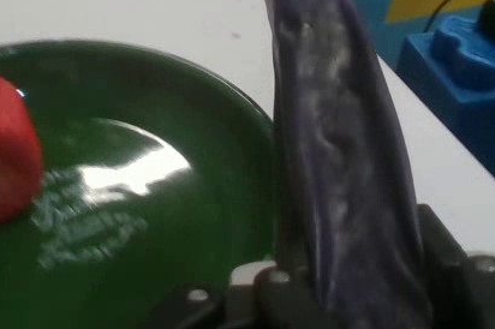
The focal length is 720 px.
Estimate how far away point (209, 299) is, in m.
0.134
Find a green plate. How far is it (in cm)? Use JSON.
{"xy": [154, 204], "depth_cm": 36.3}
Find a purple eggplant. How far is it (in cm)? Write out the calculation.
Position in the image: (349, 192)
Edge pixels: (276, 137), (396, 119)
Apparent span = √((396 − 276)² + (137 − 119)²) = 121 px
Real span ≈ 2.9 cm
Depth = focal length × real span / apparent span = 720 × 2.9 / 121 = 17.3 cm
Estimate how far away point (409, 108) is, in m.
0.452
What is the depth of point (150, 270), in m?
0.332
